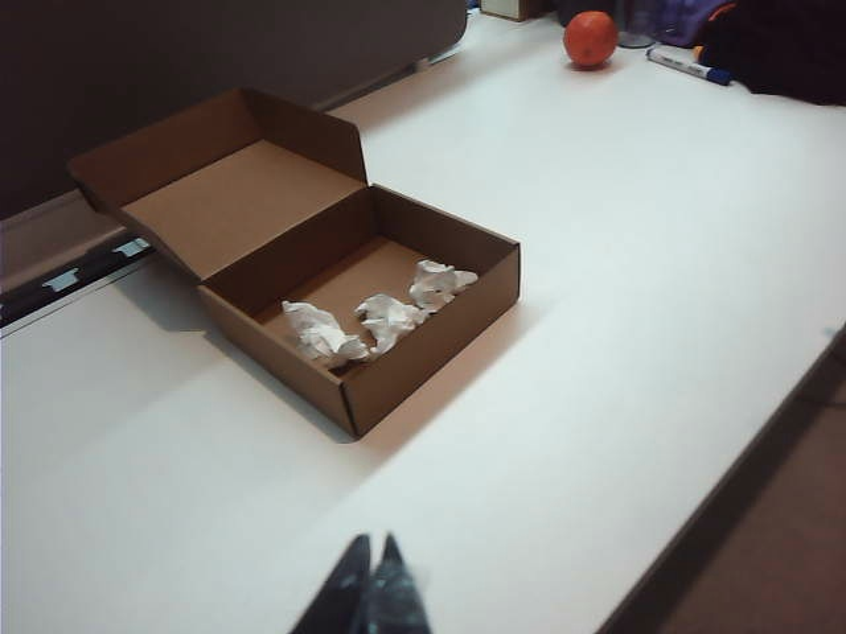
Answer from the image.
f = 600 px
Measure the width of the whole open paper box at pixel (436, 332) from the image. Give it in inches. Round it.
9 inches.
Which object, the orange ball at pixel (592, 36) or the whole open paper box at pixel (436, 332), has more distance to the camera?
The orange ball.
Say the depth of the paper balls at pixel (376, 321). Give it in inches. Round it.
20 inches.
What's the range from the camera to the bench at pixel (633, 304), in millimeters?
528 millimeters.
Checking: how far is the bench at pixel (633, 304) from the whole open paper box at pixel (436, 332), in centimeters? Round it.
19 centimeters.
